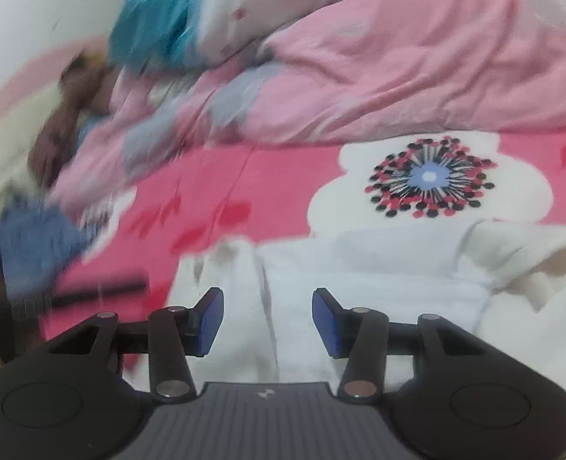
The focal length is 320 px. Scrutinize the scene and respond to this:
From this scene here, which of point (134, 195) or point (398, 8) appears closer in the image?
point (398, 8)

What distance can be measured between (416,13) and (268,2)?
0.27 m

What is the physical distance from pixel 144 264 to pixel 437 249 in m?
0.35

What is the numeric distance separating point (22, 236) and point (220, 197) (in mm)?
426

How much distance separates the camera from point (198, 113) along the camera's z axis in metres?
0.61

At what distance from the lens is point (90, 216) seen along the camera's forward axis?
2.079ft

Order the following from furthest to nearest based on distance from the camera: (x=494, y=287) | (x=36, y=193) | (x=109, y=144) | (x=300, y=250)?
1. (x=36, y=193)
2. (x=109, y=144)
3. (x=300, y=250)
4. (x=494, y=287)

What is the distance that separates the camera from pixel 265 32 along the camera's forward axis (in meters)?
0.52

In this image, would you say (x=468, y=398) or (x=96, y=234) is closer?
(x=468, y=398)

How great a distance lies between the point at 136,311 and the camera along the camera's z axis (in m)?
0.31

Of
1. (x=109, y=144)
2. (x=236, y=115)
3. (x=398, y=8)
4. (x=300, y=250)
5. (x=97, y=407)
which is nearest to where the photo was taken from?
(x=97, y=407)

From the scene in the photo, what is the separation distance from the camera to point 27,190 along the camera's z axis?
903 mm

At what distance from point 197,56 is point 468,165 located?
576 mm

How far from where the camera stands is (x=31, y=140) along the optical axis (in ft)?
3.05

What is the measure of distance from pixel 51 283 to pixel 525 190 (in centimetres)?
69.9

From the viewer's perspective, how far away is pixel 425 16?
321mm

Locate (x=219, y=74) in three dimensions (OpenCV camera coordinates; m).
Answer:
(-0.133, -0.330, 0.613)

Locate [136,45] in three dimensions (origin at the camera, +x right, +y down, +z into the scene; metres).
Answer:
(-0.341, -0.438, 0.605)

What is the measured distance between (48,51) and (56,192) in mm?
996

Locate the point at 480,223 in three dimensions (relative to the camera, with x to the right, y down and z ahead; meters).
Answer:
(0.128, -0.004, 0.179)

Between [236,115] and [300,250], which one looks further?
[236,115]

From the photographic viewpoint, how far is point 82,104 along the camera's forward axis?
919 mm

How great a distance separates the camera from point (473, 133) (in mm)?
304
